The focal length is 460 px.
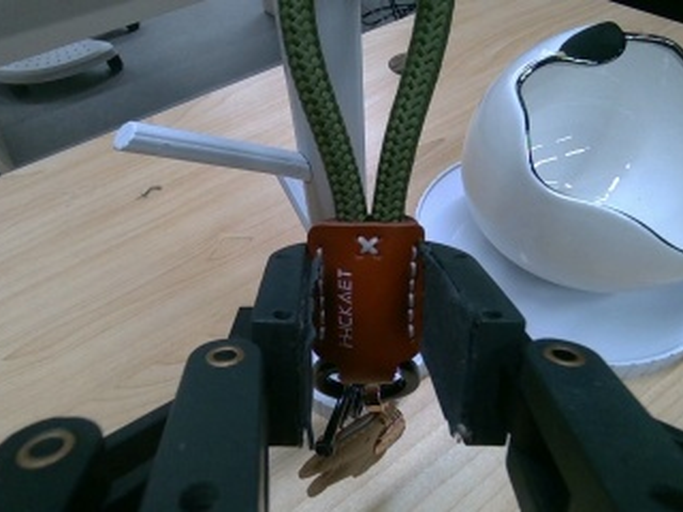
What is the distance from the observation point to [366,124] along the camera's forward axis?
1.257ft

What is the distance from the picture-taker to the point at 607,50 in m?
0.211

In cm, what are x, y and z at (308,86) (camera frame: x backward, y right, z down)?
(-8.9, -0.6, -3.3)

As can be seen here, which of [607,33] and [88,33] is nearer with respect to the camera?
[607,33]

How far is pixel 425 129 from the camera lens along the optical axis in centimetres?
37.5

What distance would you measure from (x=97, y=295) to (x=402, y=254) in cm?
24.7

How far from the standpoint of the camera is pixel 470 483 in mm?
206

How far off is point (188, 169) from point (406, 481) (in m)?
0.268

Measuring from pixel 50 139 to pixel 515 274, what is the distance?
153.4 centimetres

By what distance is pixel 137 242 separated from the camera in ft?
1.005

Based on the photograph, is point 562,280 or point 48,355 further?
point 48,355

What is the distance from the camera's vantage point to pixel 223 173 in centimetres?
34.9

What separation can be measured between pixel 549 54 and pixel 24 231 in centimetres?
34.4

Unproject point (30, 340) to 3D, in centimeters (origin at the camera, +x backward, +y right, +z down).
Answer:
(-25.9, -18.0, 4.9)

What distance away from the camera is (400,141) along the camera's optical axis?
3.68 inches

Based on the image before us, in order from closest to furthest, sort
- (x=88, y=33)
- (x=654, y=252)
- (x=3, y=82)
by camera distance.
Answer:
(x=654, y=252), (x=88, y=33), (x=3, y=82)

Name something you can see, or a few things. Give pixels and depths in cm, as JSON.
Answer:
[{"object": "short peg", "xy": [210, 152], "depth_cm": 11.6}, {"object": "keychain", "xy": [366, 297], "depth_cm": 9.6}]

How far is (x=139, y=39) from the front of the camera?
5.812 feet
